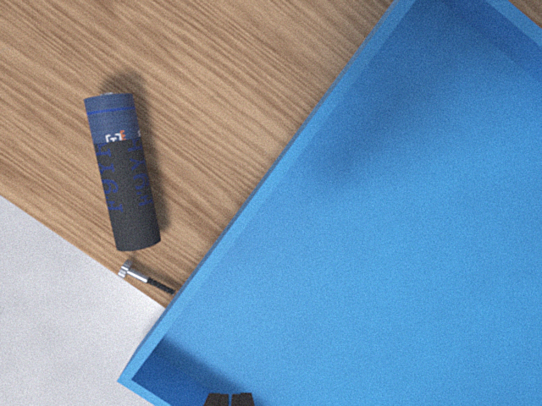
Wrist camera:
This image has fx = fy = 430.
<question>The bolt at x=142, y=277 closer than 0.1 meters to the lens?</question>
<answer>No.</answer>
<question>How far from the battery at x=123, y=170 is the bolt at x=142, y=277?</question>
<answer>0.058 meters.</answer>
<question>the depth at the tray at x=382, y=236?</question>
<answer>0.211 meters.</answer>
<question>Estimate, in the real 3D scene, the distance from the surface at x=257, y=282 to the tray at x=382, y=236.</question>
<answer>0.066 meters.</answer>
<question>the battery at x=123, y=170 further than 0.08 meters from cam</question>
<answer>Yes.</answer>
